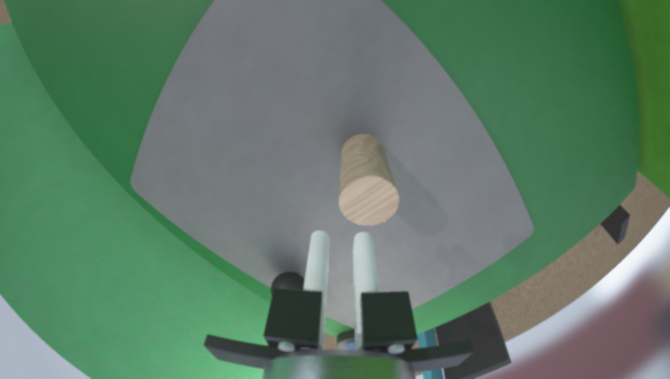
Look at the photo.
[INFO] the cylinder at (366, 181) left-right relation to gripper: right
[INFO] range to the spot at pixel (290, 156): 25.8 cm
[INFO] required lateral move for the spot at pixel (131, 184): left
